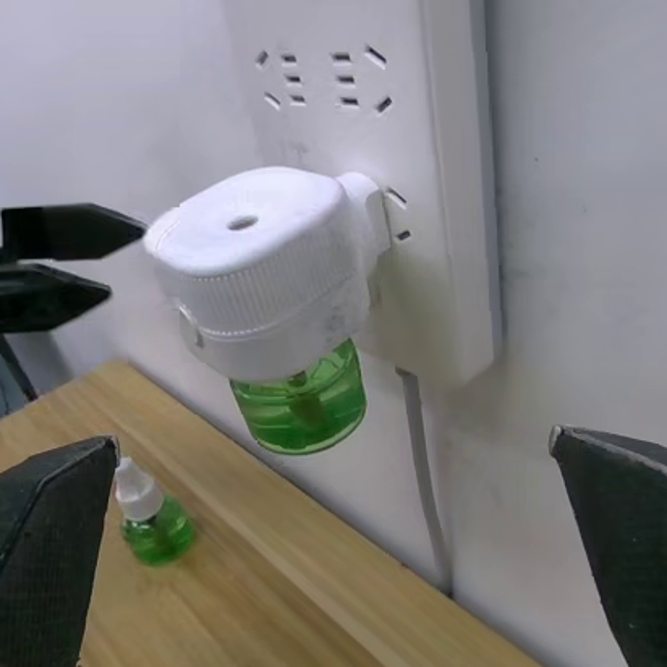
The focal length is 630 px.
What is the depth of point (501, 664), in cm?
30.3
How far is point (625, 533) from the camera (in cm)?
8.3
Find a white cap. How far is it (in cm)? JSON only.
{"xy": [138, 492], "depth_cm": 39.9}
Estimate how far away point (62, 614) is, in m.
0.077
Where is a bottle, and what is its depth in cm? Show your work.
Pixel: (156, 525)
Endpoints: (121, 526), (167, 496)
Size in pixels = √((167 - 121)² + (526 - 496)²) = 55 px
Real size ≈ 3.6 cm
Distance = focal length × real size / size in pixels = 630 × 3.6 / 55 = 41.2 cm
